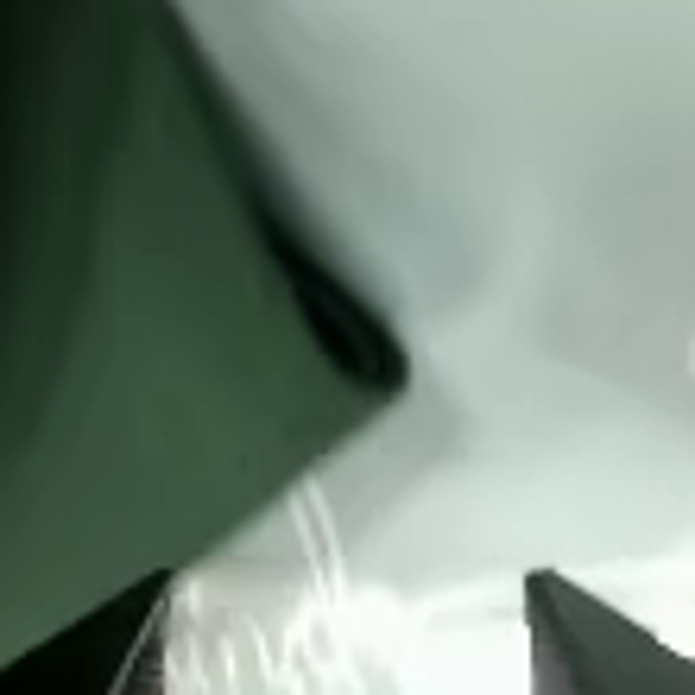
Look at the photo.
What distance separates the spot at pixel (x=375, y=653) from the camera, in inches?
10.0in.
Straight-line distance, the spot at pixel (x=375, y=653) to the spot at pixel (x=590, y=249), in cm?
9.9cm.
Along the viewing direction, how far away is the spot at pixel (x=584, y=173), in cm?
18.0cm.
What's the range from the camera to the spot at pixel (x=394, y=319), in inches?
8.3in.
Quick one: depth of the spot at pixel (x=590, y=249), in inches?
7.3in.
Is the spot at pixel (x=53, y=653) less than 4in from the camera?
No.
